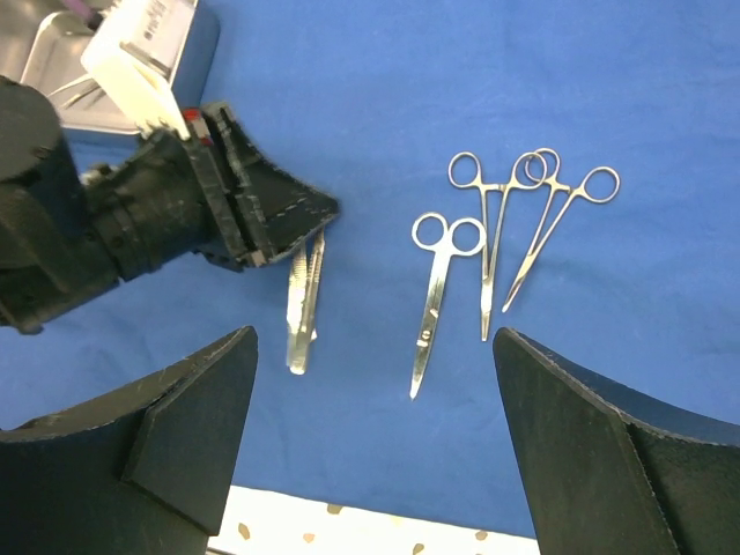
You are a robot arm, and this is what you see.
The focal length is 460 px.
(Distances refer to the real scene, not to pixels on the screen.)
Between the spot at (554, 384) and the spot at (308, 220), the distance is two hundred forty-three millimetres.
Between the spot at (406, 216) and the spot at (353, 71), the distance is one hundred forty-one millimetres.
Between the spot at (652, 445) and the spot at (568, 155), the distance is three hundred three millimetres.
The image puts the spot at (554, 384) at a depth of ninety-nine millimetres.
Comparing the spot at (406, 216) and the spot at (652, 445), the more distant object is the spot at (406, 216).
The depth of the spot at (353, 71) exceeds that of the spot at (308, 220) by sixty-six millimetres.
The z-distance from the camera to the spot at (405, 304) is three hundred thirty-one millimetres.
